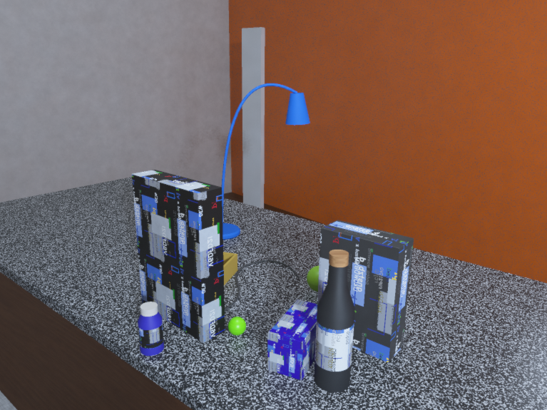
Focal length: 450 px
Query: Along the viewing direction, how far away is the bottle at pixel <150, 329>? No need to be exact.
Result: Approx. 81 cm
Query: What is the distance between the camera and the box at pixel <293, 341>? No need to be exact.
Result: Approx. 75 cm
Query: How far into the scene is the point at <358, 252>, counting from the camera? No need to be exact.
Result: Approx. 79 cm
